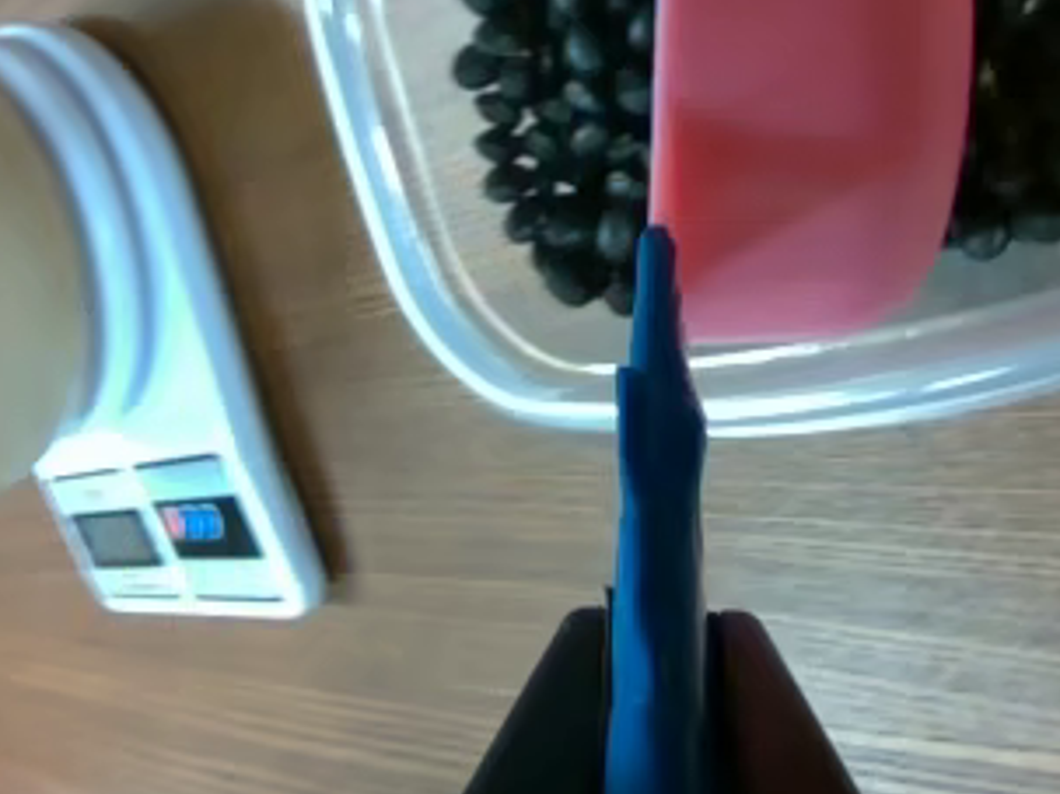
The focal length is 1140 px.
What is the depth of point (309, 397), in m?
0.367
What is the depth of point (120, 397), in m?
0.373
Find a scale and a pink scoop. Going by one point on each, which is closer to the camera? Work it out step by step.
Scale: pixel (166, 484), depth ≈ 39.3 cm
Pink scoop: pixel (809, 75), depth ≈ 12.8 cm
Depths: 12.8 < 39.3
Answer: pink scoop
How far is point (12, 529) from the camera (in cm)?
55.2
